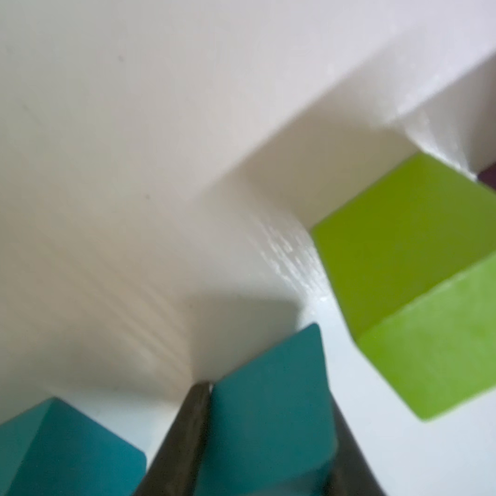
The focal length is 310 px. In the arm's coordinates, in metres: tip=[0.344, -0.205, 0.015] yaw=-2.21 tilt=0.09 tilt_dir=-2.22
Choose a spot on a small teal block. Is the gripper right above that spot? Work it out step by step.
Small teal block: pixel (271, 447)
Spot straight below the gripper: (259, 389)
Offset right in the picture: about 0.000 m
Offset up in the picture: about 0.018 m (measured parallel to the ground, though from here the point appears below the landing spot)
Picture right, in the arm's axes = (cos(yaw), sin(yaw)) = (cos(-2.21), sin(-2.21)) = (-0.597, -0.803)
Picture up, in the arm's axes = (-sin(yaw), cos(yaw)) = (0.803, -0.597)
Move = offset right * picture right + offset up * picture up = 0.000 * (-0.597, -0.803) + 0.018 * (0.803, -0.597) = (0.014, -0.011) m
New position = tip + move = (0.344, -0.205) + (0.014, -0.011) = (0.358, -0.216) m
Length of the move = sqrt(0.014^2 + (-0.011)^2) = 0.018 m
Lined up (within 0.02 m)? 0.018 < 0.02, so yes
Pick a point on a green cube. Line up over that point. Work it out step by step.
Green cube: pixel (439, 258)
Spot straight below the gripper: (259, 389)
Offset right in the picture: about 0.025 m
Offset up in the picture: about 0.062 m
Picture right, in the arm's axes = (cos(yaw), sin(yaw)) = (cos(-2.21), sin(-2.21)) = (-0.597, -0.803)
Picture up, in the arm's axes = (-sin(yaw), cos(yaw)) = (0.803, -0.597)
Move = offset right * picture right + offset up * picture up = 0.025 * (-0.597, -0.803) + 0.062 * (0.803, -0.597) = (0.035, -0.057) m
New position = tip + move = (0.344, -0.205) + (0.035, -0.057) = (0.379, -0.262) m
Length of the move = sqrt(0.035^2 + (-0.057)^2) = 0.067 m
Lined up already (within 0.02 m)? 0.067 >= 0.02, so no
